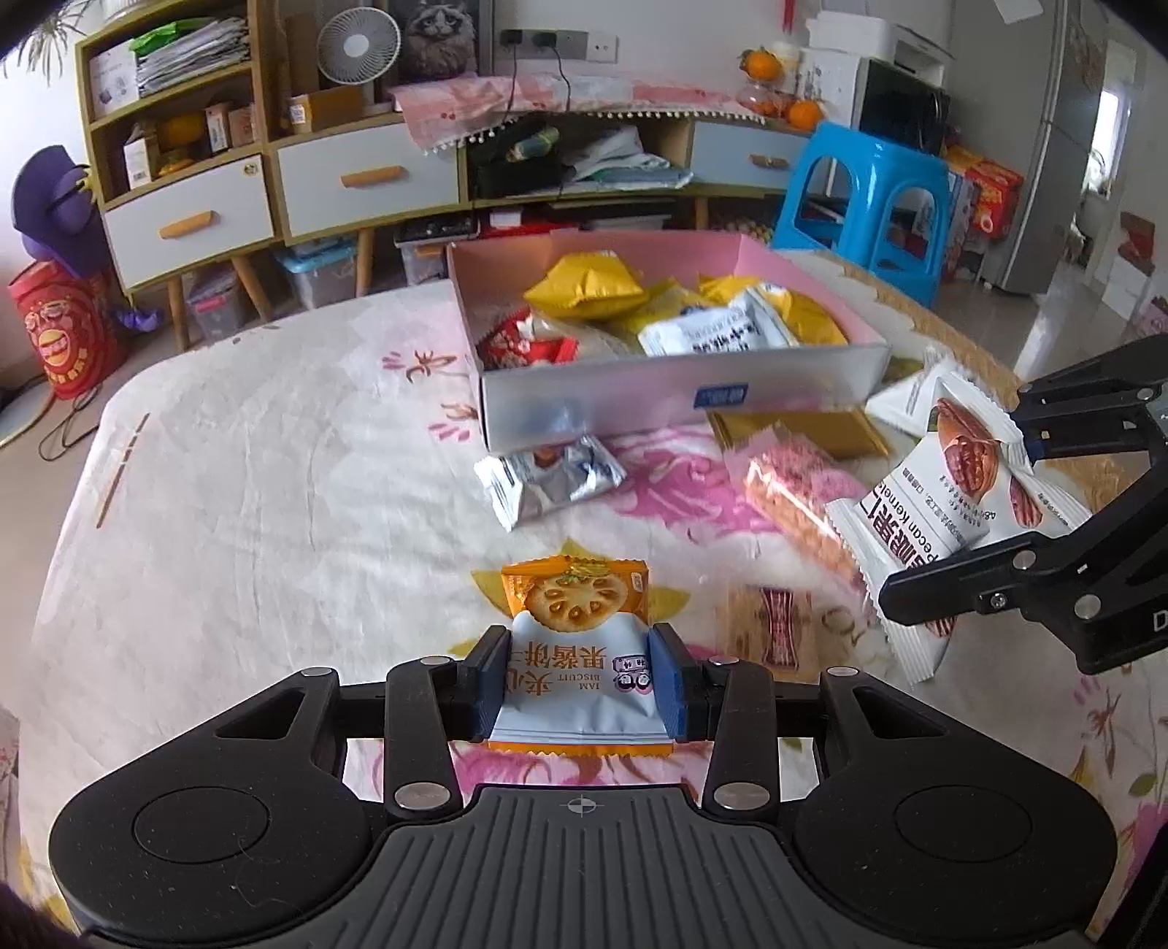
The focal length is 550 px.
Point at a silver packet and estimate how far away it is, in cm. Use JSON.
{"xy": [525, 485], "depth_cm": 23.8}
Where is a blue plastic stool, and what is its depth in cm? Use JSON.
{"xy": [882, 169], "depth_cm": 85.8}
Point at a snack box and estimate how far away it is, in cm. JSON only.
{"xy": [529, 406], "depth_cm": 25.1}
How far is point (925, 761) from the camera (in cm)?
5.9
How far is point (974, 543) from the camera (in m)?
0.127
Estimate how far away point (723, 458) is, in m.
0.268
